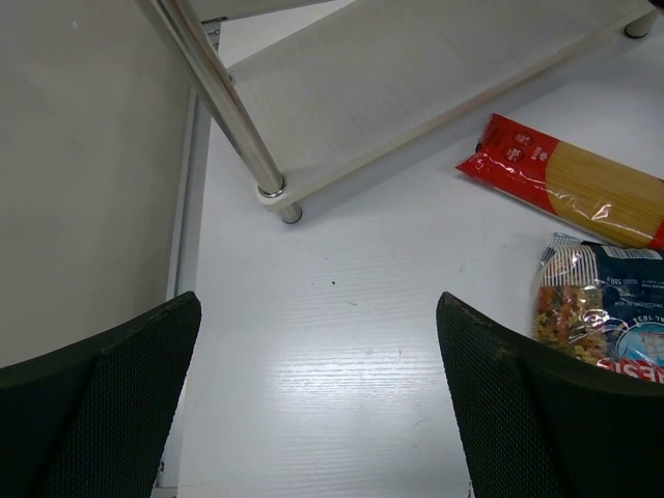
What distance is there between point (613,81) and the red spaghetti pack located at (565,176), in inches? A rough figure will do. 6 in
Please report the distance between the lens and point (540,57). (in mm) 407 mm
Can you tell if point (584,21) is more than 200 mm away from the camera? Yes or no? yes
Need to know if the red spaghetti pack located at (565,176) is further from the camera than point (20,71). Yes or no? yes
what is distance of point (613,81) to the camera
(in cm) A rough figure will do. 46 cm
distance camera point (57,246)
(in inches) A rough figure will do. 14 in
